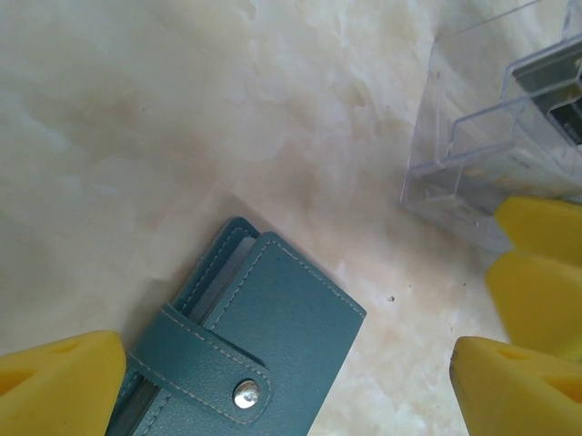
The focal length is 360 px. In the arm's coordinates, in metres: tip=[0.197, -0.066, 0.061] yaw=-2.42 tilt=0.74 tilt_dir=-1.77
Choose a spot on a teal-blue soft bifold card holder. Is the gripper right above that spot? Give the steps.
Teal-blue soft bifold card holder: at (241, 358)
Spot straight below the gripper: (228, 319)
Offset right in the picture: about 0.003 m
Offset up in the picture: about -0.013 m
Picture right, in the arm's axes = (cos(yaw), sin(yaw)) = (cos(-2.42), sin(-2.42)) = (-0.751, -0.661)
Picture up, in the arm's axes = (-sin(yaw), cos(yaw)) = (0.661, -0.751)
Move = offset right * picture right + offset up * picture up = 0.003 * (-0.751, -0.661) + (-0.013) * (0.661, -0.751) = (-0.011, 0.008) m
Target = tip + move = (0.197, -0.066) + (-0.011, 0.008) = (0.186, -0.058) m
Distance to move = sqrt((-0.011)^2 + 0.008^2) = 0.014 m
Lined up (within 0.02 m)? 0.014 < 0.02, so yes
